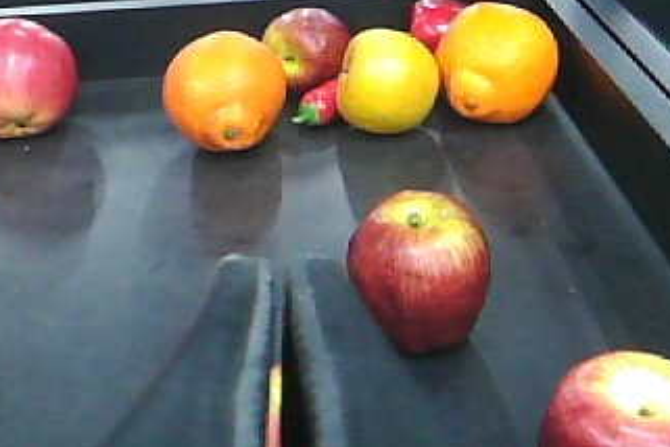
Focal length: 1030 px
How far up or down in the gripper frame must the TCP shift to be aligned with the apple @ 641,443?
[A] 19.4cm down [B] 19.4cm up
A
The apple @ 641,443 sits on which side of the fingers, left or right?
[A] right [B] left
A
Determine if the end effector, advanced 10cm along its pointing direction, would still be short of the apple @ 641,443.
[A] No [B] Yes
B
